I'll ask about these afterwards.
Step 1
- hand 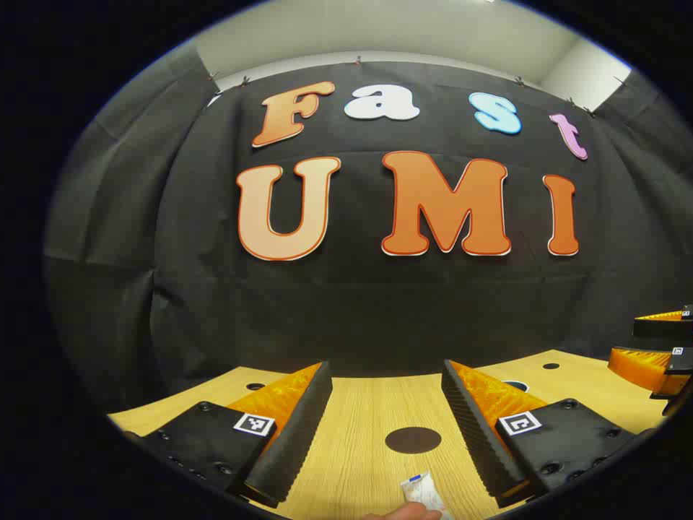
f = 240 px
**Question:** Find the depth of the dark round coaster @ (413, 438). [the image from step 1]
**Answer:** About 9.5 inches.

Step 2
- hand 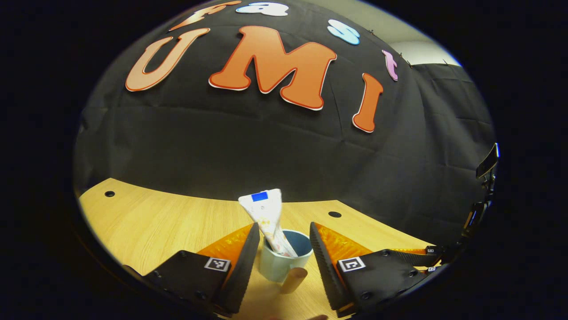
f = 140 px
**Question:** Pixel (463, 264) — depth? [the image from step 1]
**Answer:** About 21.4 inches.

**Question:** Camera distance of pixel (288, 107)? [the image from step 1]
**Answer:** About 24.3 inches.

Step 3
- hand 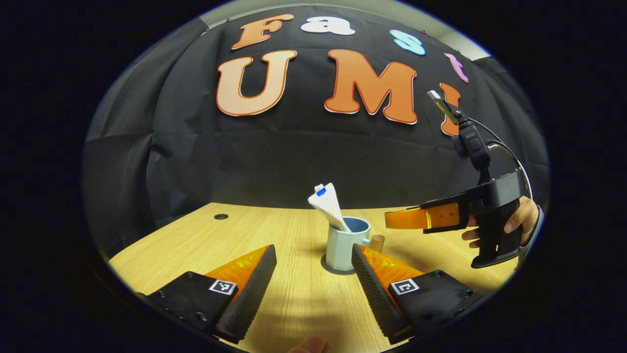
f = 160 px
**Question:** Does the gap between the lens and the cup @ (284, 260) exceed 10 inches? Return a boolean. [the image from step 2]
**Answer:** False

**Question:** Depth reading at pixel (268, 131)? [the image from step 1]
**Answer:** About 24.4 inches.

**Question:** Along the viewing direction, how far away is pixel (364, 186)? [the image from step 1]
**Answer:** About 22.6 inches.

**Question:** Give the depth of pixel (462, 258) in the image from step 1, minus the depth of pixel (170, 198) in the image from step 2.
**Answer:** 7.4 inches.

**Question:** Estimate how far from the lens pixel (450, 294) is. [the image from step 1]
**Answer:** About 21.6 inches.

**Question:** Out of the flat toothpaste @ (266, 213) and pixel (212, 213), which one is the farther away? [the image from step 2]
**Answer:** Pixel (212, 213).

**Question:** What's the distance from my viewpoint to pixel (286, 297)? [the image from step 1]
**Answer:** About 23.5 inches.

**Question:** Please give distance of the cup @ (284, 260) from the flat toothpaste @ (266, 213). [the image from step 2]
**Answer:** About 3.1 inches.

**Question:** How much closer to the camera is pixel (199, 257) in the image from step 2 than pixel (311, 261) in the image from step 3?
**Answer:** 8.4 inches.

